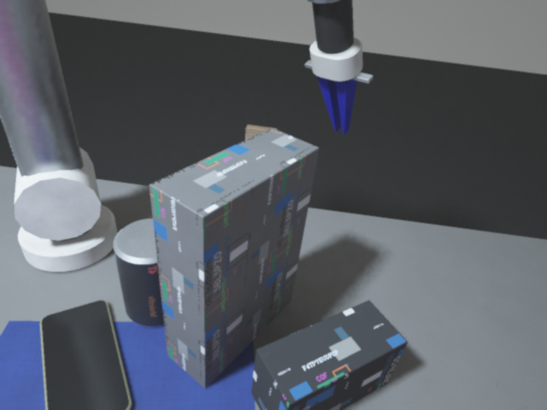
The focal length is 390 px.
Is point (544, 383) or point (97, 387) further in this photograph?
point (544, 383)

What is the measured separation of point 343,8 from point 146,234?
0.359 meters

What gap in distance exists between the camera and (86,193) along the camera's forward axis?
18.52 inches

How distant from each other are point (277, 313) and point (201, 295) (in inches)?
7.28

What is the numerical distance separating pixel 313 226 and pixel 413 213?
4.416 ft

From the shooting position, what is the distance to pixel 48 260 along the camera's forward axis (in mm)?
496

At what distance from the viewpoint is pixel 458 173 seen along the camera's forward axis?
221.2 centimetres

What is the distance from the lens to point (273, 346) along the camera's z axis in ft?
1.191

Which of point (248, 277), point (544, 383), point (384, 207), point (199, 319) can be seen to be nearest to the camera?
point (199, 319)

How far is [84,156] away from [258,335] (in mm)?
330

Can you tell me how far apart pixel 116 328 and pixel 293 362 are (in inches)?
8.83

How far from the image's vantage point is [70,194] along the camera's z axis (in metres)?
0.462

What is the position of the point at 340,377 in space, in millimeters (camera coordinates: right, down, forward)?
(60, 153, 345)

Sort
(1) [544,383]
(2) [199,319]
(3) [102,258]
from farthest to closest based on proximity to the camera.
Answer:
(3) [102,258]
(1) [544,383]
(2) [199,319]

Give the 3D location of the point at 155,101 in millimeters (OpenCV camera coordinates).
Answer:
(-799, -706, 2640)

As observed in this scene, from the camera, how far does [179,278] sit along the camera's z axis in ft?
1.096

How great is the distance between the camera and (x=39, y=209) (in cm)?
45.7

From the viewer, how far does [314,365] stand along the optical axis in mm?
352

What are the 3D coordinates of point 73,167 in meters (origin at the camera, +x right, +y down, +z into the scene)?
(-0.243, -0.045, 0.472)

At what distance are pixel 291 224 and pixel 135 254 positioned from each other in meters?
0.164

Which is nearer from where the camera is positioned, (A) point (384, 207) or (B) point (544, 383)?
(B) point (544, 383)

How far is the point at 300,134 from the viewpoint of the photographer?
2432 millimetres

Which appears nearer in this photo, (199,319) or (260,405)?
(199,319)
